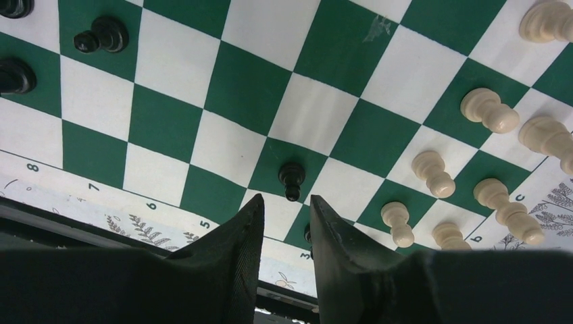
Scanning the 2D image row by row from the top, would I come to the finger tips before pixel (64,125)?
no

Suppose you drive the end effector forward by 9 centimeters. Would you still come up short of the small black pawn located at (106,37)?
no

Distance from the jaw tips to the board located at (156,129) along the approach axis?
roughly 3.8 centimeters

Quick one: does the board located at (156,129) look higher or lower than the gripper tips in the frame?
higher

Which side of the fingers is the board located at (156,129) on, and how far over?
left 7.4 centimeters

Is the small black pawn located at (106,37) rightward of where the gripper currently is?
no

